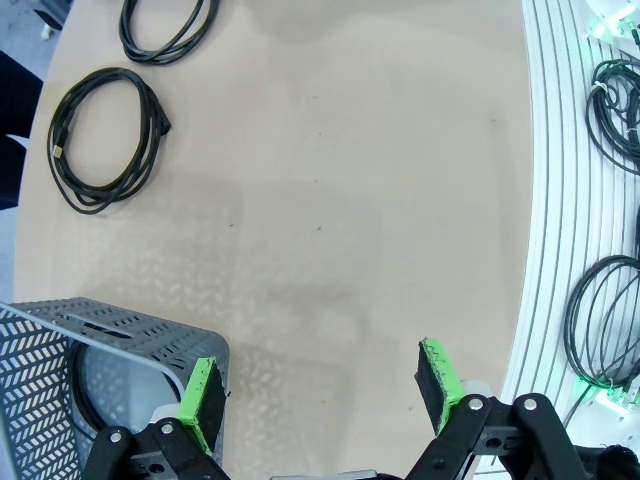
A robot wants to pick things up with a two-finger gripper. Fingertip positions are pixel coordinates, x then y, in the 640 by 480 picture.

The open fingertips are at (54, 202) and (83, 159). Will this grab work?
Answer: Yes

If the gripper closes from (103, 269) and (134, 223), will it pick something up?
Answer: No

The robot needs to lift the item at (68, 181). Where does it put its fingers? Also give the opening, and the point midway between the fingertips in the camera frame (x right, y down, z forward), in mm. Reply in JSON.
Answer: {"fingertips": [[71, 217], [87, 171]], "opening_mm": 56, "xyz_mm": [-267, -55, 339]}

